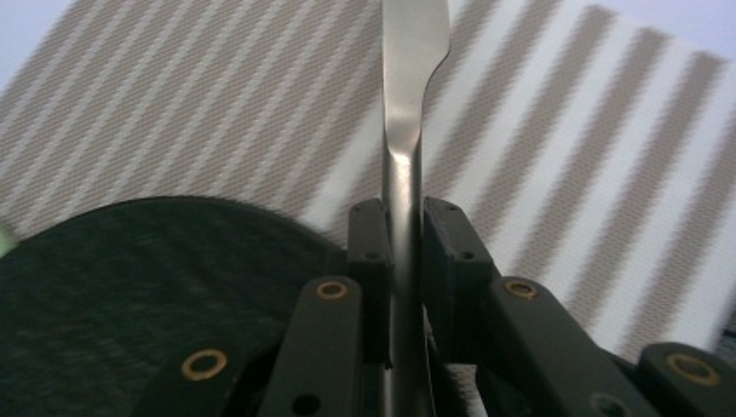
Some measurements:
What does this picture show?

A black gripper holds a metal knife above a striped surface, with a dark round object at the lower left.

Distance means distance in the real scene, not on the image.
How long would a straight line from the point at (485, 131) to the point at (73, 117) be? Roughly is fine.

174 mm

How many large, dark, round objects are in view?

There is one.

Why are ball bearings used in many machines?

They reduce friction between moving parts so they can turn smoothly.

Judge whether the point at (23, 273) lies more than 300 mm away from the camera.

no

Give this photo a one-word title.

Knife

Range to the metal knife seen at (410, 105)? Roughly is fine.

109 mm

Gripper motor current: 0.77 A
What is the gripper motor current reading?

0.77 A

